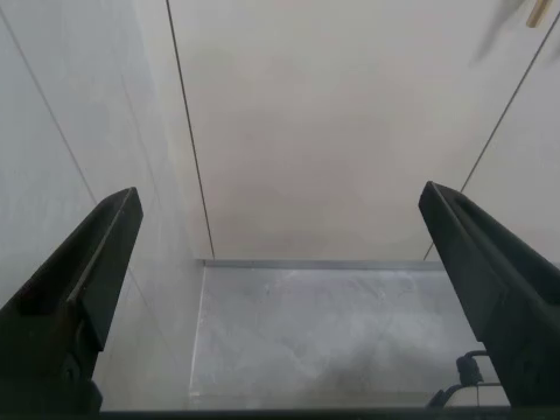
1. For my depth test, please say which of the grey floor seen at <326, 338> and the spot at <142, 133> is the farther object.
grey floor seen at <326, 338>
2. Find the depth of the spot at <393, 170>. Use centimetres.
54.8
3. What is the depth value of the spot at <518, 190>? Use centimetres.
59.9
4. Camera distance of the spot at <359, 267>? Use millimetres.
834
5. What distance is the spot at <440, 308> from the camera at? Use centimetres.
78.0
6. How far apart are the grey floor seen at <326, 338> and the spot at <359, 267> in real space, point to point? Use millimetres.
182
